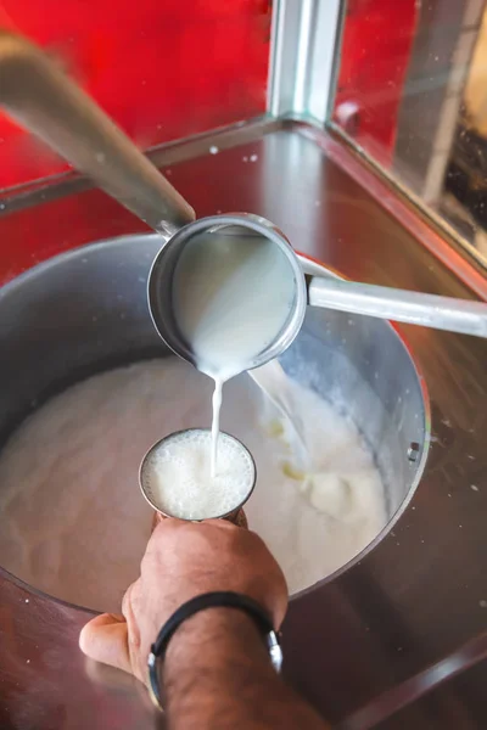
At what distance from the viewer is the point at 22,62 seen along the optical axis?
16.3 inches

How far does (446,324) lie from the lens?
52 cm

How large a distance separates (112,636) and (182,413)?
1.44 feet

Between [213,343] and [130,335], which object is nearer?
[213,343]

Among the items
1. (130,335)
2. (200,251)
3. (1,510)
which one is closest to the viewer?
(200,251)

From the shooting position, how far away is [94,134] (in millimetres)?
479

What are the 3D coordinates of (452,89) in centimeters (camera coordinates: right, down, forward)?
(26, -35, 91)

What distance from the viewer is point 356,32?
95cm

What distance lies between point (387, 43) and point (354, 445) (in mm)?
529

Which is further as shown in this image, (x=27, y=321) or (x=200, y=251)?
(x=27, y=321)

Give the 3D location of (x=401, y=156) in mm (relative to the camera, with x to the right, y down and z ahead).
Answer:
(212, -280, 972)

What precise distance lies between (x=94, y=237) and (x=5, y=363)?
0.18 metres

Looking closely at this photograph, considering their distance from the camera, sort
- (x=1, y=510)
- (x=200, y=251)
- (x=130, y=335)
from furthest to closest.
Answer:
1. (x=130, y=335)
2. (x=1, y=510)
3. (x=200, y=251)

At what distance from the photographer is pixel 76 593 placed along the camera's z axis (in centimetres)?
75

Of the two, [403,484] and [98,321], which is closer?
[403,484]

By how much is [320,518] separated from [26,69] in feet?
1.85

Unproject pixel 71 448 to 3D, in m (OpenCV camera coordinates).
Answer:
(-0.21, 0.10, 0.90)

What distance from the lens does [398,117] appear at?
38.8 inches

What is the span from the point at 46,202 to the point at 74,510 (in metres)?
0.38

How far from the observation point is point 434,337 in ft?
2.58

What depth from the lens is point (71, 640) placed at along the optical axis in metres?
0.56

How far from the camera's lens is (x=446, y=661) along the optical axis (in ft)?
1.83

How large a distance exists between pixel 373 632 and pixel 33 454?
49cm
